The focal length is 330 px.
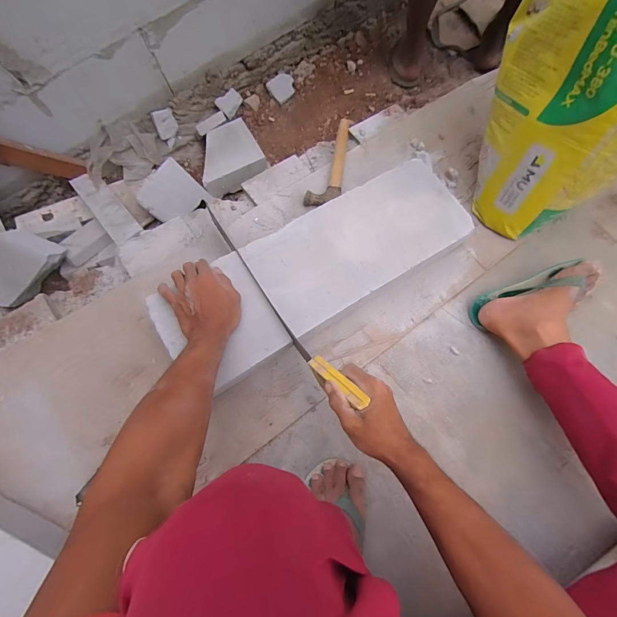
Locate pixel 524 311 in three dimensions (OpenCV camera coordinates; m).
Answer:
(0.370, 0.004, 0.569)

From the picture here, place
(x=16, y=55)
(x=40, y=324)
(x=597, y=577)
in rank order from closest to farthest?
(x=597, y=577) → (x=40, y=324) → (x=16, y=55)

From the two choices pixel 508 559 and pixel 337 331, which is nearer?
pixel 508 559

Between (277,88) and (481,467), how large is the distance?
111.1 centimetres

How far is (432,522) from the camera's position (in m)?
0.361

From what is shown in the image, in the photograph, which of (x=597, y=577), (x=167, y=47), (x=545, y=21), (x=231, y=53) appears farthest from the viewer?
(x=231, y=53)

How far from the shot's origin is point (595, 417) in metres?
0.460

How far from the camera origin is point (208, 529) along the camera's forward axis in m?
0.184

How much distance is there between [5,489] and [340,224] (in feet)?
2.228

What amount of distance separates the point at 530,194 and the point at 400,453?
20.68 inches

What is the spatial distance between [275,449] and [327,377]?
18.7cm

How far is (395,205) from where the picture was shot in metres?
0.626

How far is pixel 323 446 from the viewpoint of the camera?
0.568 m

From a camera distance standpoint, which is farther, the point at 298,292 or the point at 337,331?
the point at 337,331

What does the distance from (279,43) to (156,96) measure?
394 mm

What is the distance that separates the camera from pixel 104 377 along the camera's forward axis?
57.3 centimetres

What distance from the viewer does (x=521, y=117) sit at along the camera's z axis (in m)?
0.574

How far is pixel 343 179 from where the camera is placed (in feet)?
2.331

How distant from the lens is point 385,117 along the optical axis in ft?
2.520

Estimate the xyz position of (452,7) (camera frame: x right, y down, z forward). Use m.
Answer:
(0.451, -0.945, 1.042)

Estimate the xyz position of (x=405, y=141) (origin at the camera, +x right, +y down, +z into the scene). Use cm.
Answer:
(21.8, -37.5, 74.6)

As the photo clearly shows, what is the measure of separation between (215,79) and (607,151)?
0.951m
